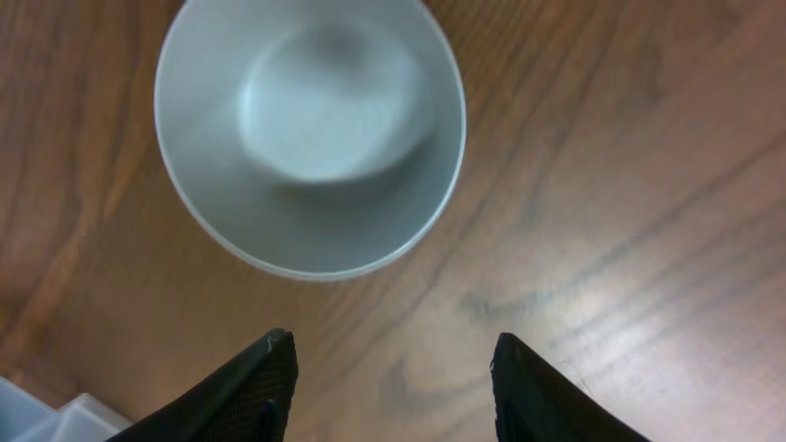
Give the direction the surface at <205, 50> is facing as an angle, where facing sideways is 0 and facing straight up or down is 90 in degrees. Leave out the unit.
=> 15
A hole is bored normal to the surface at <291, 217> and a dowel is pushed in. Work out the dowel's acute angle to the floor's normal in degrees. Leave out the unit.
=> 67
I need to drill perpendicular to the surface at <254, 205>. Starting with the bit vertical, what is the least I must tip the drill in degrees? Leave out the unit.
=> 76
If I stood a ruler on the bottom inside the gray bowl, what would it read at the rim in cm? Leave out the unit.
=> 4.7
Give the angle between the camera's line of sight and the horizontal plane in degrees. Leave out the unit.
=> 71
